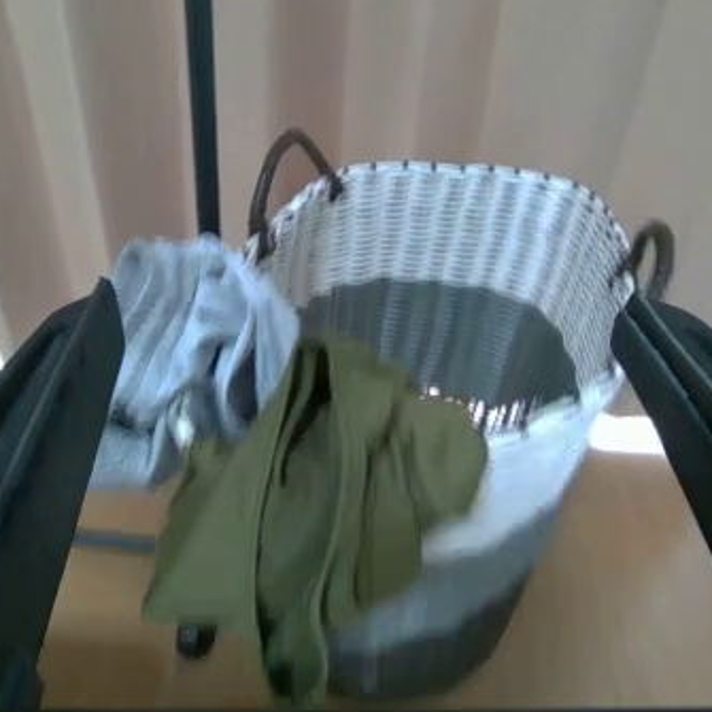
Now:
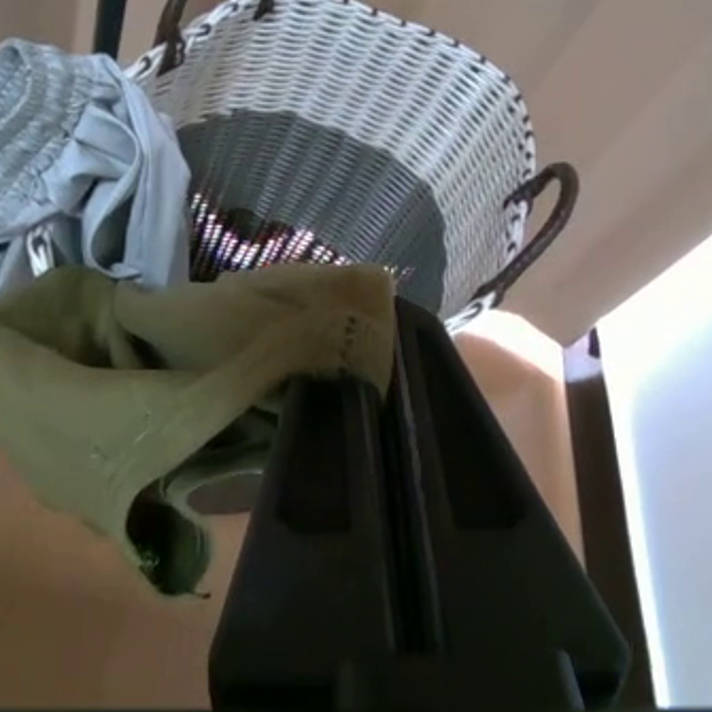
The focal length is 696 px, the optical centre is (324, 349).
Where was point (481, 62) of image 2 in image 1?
[546, 178]
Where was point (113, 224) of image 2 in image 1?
[242, 378]
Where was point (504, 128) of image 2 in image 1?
[588, 226]
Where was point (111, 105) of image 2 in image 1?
[220, 274]
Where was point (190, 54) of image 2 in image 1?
[281, 238]
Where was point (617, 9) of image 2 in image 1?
[661, 98]
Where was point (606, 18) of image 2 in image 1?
[654, 108]
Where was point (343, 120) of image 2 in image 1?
[435, 267]
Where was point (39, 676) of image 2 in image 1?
out of view
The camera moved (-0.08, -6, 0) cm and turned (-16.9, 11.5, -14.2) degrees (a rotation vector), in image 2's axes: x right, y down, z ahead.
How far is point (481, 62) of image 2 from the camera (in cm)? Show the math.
In image 1: (546, 178)
Lens distortion: small
Corrected for the turn = (546, 178) rotated by (16.9, -11.5, 14.2) degrees = (479, 3)
Parallax in y = 3 - 62 = -59 px
Pixels from centre = 3 - 349 = -346 px
Depth = (focal length * move down - pixels from centre * move ahead) / parallax = (696 * (-6) - (-346) * 0) / (-59) = (-4176 - 0) / (-59) = -4176 / (-59) = 70.8 cm
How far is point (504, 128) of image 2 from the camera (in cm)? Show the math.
In image 1: (588, 226)
Lens distortion: small
Corrected for the turn = (588, 226) rotated by (16.9, -11.5, 14.2) degrees = (501, 69)
Parallax in y = 69 - 128 = -59 px
Pixels from centre = 69 - 349 = -280 px
Depth = (focal length * move down - pixels from centre * move ahead) / parallax = (696 * (-6) - (-280) * 0) / (-59) = (-4176 - 0) / (-59) = -4176 / (-59) = 70.8 cm
